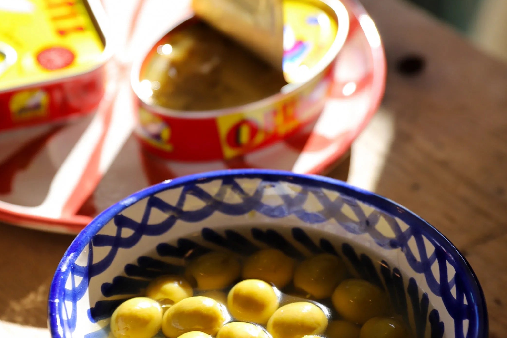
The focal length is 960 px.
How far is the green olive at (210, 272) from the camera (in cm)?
51.3
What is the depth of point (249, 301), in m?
0.49
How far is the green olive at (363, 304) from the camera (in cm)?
48.9
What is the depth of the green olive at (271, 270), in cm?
51.1
